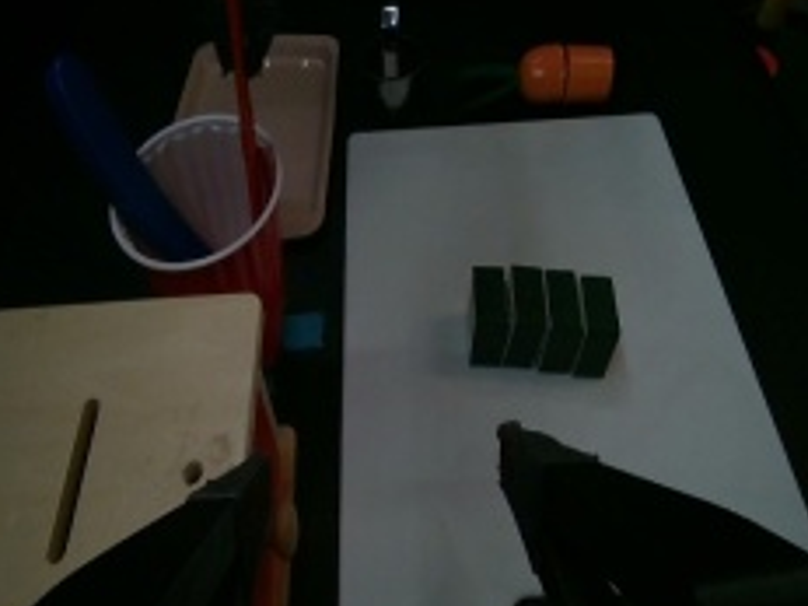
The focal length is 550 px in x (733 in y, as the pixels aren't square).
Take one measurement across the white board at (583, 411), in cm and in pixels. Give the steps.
Actual span ≈ 26.0 cm
Edge pixels: (344, 411), (767, 411)
Apparent span = 767 - 344 = 423 px
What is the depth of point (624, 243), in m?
0.394
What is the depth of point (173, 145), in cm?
35.4
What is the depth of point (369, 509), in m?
0.317
